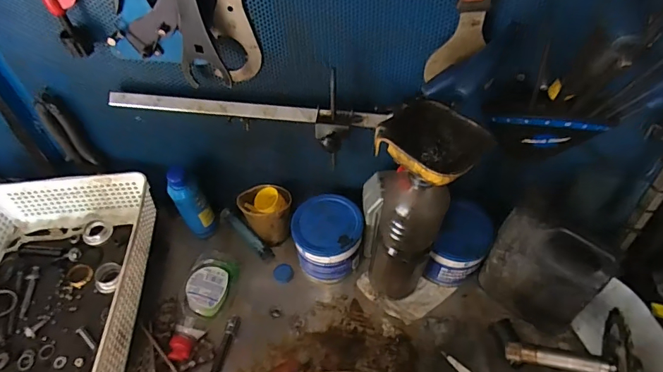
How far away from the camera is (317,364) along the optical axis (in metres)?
0.59

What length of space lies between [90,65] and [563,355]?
0.69 meters

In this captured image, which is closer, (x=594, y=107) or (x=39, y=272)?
(x=594, y=107)

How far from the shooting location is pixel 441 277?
633 millimetres

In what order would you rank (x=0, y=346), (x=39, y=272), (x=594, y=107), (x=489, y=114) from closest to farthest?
(x=594, y=107)
(x=489, y=114)
(x=0, y=346)
(x=39, y=272)

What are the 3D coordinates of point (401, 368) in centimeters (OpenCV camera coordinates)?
(9.5, 24.6, 58.0)

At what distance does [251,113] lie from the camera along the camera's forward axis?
1.788 ft

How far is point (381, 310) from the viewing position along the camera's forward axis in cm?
63.4

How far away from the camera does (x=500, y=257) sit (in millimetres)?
579

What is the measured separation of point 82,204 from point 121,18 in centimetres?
34.9

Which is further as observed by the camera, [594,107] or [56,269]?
[56,269]

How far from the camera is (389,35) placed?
484 mm

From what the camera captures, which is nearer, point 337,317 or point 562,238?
point 562,238

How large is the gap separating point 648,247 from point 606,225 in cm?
5.7

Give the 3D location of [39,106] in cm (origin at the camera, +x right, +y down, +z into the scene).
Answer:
(-40.3, -11.1, 59.5)

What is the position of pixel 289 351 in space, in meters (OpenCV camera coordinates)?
(-0.059, 0.233, 0.605)

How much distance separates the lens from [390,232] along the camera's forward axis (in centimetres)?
52.8

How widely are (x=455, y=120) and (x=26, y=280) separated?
24.67 inches

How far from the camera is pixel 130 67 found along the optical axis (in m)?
0.56

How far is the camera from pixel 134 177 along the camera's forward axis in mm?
663

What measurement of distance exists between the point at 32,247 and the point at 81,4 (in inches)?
15.09

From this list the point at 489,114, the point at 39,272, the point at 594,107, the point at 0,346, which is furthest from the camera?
the point at 39,272

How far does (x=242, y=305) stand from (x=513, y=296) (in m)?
0.39
